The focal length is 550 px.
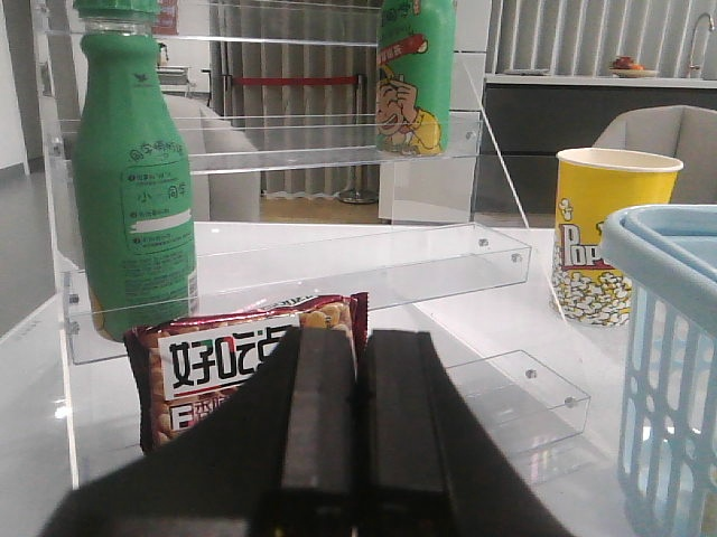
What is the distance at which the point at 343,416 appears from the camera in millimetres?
85

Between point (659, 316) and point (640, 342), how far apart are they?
0.031 m

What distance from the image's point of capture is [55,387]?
1.550 ft

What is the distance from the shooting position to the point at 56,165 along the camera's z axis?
366mm

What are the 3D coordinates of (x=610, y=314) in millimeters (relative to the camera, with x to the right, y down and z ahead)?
(271, 77, 597)

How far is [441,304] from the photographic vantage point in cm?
65.1

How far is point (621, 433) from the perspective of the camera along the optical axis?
348 mm

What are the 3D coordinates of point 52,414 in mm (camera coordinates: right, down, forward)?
(-243, 135, 437)

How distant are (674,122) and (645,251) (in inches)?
65.54

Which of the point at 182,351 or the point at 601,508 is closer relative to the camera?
the point at 182,351

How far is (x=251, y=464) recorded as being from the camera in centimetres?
7.0

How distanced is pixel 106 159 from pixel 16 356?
0.996ft

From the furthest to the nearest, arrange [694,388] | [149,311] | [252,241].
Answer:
1. [252,241]
2. [149,311]
3. [694,388]

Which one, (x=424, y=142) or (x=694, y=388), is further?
(x=424, y=142)

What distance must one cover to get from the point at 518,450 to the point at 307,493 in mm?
382

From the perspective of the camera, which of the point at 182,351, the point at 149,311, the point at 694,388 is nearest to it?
the point at 694,388

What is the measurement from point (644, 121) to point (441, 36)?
1510 millimetres

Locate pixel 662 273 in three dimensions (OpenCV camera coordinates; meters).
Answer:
(0.137, 0.014, 0.250)

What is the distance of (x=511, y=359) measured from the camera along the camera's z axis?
533 millimetres

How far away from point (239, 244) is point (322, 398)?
2.566 feet

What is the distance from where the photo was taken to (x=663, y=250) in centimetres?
26.5

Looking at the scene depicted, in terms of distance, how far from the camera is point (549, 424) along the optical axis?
17.27 inches

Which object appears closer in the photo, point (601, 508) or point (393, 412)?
point (393, 412)
